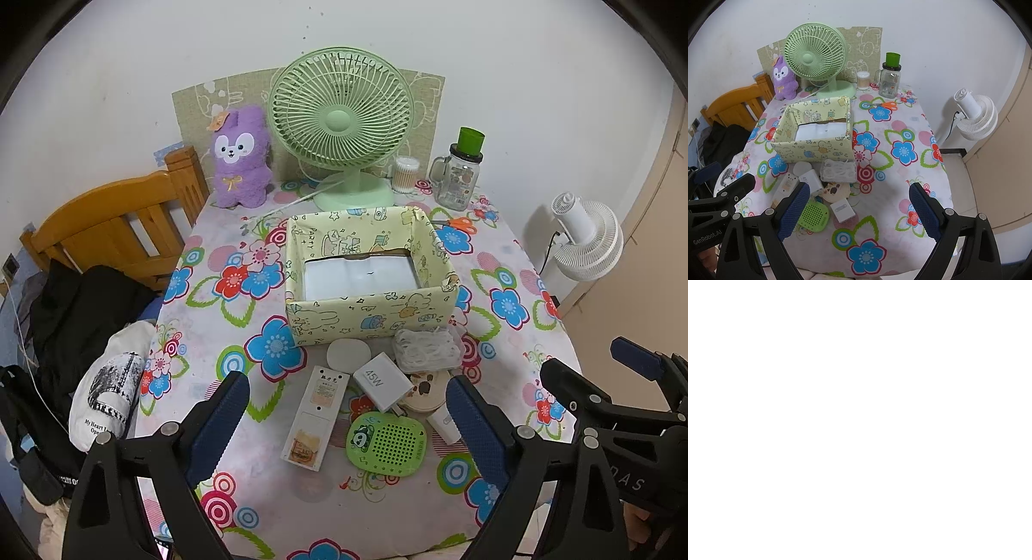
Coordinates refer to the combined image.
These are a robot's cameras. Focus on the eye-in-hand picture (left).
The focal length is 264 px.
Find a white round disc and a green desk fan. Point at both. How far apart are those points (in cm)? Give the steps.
White round disc: pixel (348, 353), depth ≈ 32.2 cm
Green desk fan: pixel (341, 129), depth ≈ 31.4 cm
Offset in the image plane ≈ 30.6 cm
Depth offset = 32.2 - 31.4 = 0.8 cm
Straight-line distance = sqrt(offset in the image plane^2 + depth offset^2) = sqrt(30.6^2 + 0.8^2) = 30.6 cm
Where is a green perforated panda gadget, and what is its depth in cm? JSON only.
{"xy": [386, 443], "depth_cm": 26.4}
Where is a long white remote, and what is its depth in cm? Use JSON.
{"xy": [315, 418], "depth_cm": 27.0}
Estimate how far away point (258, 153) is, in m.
0.45
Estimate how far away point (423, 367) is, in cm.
30.0
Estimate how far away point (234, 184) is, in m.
0.47
